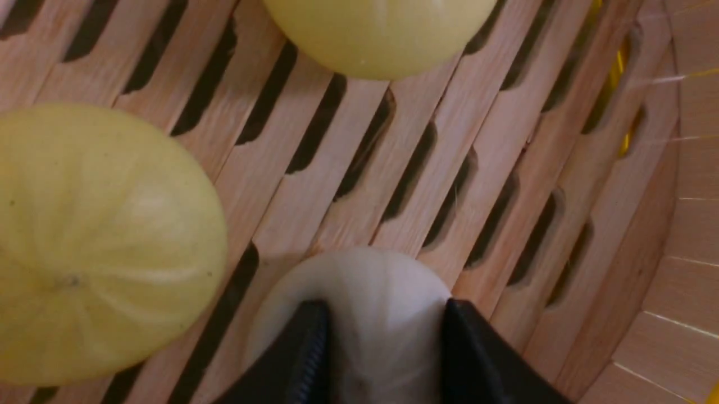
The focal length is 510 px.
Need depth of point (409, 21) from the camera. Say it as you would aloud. Ten centimetres
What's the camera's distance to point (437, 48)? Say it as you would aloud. Eleven centimetres
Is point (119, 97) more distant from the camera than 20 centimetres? No
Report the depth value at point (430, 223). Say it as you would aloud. Fourteen centimetres
